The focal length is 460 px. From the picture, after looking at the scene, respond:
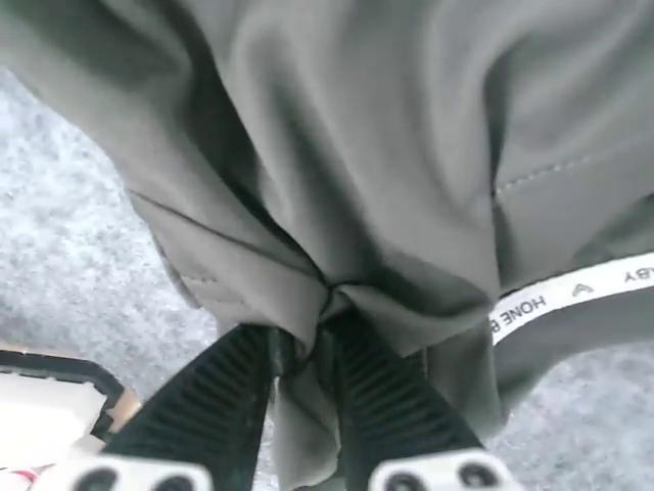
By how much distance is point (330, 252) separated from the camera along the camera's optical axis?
0.124 metres

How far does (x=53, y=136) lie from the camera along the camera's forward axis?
12.5 centimetres

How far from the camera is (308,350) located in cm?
12.5

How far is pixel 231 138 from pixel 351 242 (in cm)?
4.1

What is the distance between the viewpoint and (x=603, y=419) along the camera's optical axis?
15.4cm

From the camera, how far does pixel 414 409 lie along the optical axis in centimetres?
9.0

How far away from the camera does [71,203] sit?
137 mm

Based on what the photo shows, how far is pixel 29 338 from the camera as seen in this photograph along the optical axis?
6.85 inches

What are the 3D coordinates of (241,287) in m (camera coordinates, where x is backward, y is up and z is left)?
(-0.120, -0.012, 0.021)

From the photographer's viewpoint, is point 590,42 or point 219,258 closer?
point 590,42

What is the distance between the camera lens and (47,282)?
15.6 centimetres

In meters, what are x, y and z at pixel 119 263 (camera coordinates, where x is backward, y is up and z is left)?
(-0.147, -0.007, 0.064)

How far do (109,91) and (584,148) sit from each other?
10.7 centimetres

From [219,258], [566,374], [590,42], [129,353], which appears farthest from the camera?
[129,353]

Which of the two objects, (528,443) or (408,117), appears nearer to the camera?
(408,117)

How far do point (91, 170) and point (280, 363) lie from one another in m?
0.075

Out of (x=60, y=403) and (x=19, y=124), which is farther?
(x=60, y=403)

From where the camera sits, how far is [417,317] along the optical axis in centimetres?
12.6

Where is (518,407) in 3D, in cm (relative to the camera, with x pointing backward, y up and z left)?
(-15.6, -5.5, -6.6)

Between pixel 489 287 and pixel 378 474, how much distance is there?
0.064 meters

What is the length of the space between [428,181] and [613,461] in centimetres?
13.2

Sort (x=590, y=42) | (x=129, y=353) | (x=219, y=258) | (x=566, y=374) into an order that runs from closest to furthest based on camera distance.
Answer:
(x=590, y=42) → (x=219, y=258) → (x=566, y=374) → (x=129, y=353)

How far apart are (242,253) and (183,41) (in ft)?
0.169
